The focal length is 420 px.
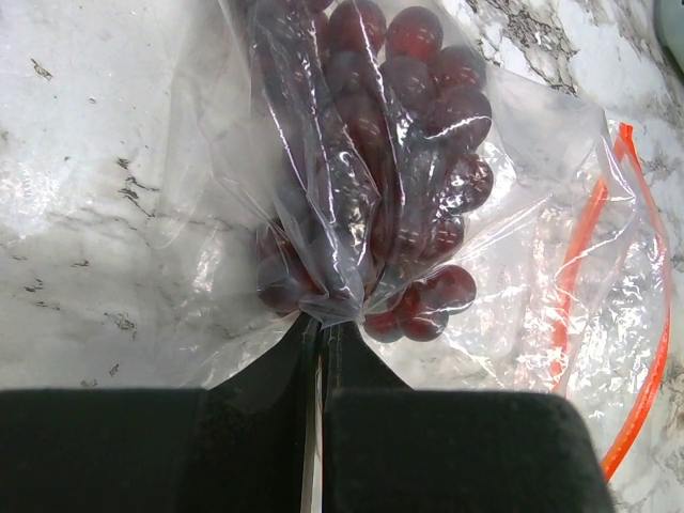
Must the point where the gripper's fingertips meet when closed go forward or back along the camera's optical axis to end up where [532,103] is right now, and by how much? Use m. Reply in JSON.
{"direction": "forward", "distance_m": 0.132}

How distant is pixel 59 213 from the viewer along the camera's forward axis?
0.126 metres

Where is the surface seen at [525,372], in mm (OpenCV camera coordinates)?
(118, 72, 274)

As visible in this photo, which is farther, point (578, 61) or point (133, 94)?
point (578, 61)

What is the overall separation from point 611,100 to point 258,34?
1.086 ft

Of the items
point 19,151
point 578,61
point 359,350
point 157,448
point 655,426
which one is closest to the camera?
point 157,448

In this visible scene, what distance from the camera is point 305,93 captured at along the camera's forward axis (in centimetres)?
13.4

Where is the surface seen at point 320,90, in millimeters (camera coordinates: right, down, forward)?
(-8, -55, 134)

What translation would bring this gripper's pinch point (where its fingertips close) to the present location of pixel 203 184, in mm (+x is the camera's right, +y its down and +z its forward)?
(-44, -47, 2)

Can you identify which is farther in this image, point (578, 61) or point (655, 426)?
point (655, 426)

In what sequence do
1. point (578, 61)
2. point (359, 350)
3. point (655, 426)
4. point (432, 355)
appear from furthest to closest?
1. point (655, 426)
2. point (578, 61)
3. point (432, 355)
4. point (359, 350)

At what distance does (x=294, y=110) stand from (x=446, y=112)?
0.163 feet

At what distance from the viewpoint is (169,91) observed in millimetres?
144

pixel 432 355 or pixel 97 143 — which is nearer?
pixel 97 143

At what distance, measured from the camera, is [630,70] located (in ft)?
1.204

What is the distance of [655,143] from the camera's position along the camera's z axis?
0.401 metres

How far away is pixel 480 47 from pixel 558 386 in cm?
23.3

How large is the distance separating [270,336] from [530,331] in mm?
191

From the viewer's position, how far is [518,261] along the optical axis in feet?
0.904

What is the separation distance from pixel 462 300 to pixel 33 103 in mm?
159

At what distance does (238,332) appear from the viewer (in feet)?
0.522

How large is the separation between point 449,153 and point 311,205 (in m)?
0.050

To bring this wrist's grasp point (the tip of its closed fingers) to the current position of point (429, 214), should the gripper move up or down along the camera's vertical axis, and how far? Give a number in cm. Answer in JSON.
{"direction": "up", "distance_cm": 3.4}

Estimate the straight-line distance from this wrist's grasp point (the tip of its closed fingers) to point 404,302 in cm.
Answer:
3.0

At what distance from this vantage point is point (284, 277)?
0.146 m

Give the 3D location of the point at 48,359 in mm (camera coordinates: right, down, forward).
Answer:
(-89, 29, 124)

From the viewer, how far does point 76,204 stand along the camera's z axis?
12.8cm
